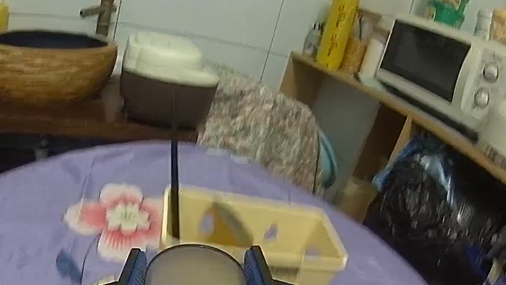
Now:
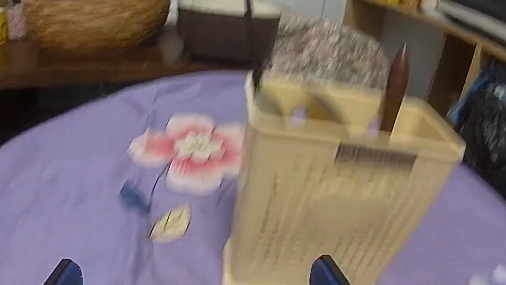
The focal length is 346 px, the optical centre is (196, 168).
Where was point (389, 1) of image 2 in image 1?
[329, 67]
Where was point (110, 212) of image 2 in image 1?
[48, 276]
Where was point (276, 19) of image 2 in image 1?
[213, 87]
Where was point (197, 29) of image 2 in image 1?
[137, 91]
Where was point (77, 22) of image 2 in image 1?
[27, 72]
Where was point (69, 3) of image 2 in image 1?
[22, 52]
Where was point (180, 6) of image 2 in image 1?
[124, 67]
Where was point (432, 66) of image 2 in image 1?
[364, 129]
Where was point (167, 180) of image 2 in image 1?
[98, 250]
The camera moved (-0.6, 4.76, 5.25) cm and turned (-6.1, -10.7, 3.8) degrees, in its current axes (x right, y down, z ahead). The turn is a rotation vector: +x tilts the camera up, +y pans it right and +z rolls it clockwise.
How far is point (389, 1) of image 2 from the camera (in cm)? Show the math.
Match in image 1: (329, 67)
Lens distortion: too large to triangulate
Depth ≈ 93.1 cm
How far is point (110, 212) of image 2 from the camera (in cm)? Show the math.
Match in image 1: (48, 276)
Lens distortion: too large to triangulate
Depth ≈ 32.3 cm
